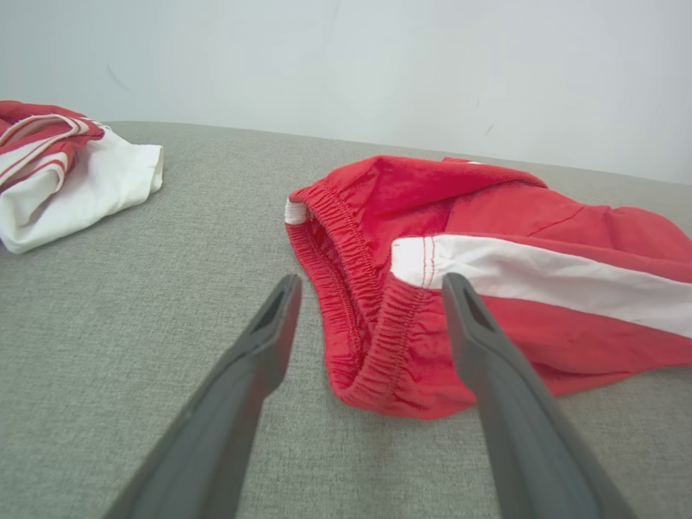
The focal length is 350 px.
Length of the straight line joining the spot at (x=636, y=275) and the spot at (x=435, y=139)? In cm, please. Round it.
49
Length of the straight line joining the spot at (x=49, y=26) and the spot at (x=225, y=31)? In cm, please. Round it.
25
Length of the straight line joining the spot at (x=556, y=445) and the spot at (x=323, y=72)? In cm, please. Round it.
59
